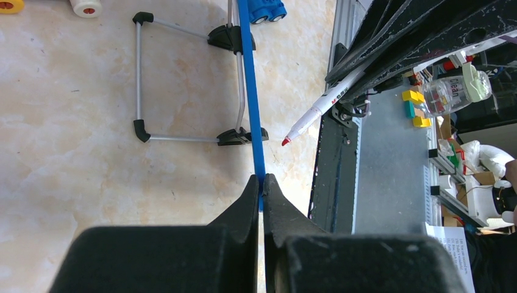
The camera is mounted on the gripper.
Measure the gap from the fingertips to the marker.
around 0.081 meters
